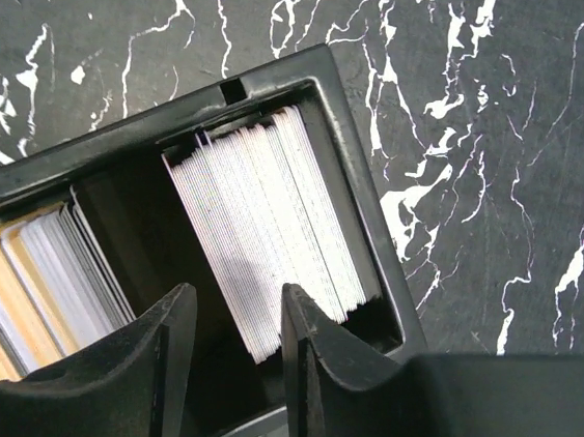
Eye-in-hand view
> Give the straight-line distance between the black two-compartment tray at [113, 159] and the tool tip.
The fingertips are 0.057 meters from the black two-compartment tray.
